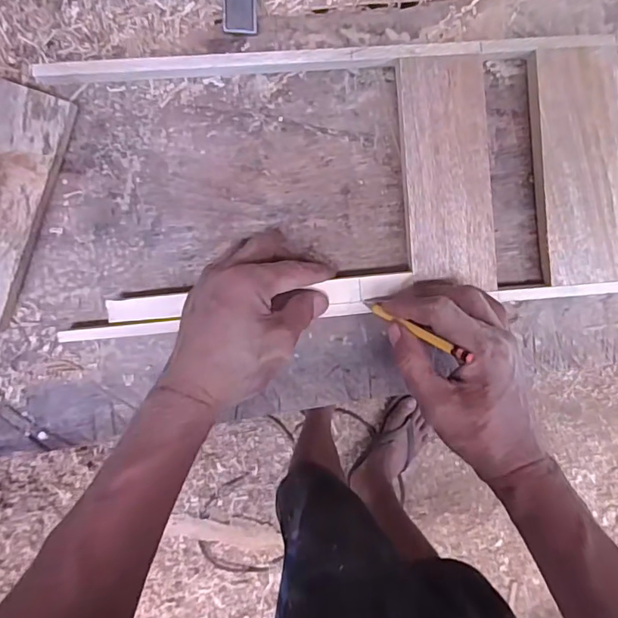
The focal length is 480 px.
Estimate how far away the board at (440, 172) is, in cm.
42.6
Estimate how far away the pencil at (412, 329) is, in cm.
36.9
